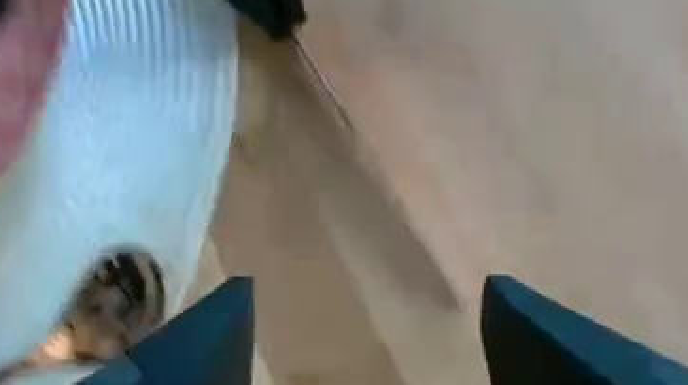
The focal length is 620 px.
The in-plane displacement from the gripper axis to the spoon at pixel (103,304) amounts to 0.097 meters left and 0.068 meters down.
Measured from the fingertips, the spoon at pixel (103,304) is 0.167 meters away.
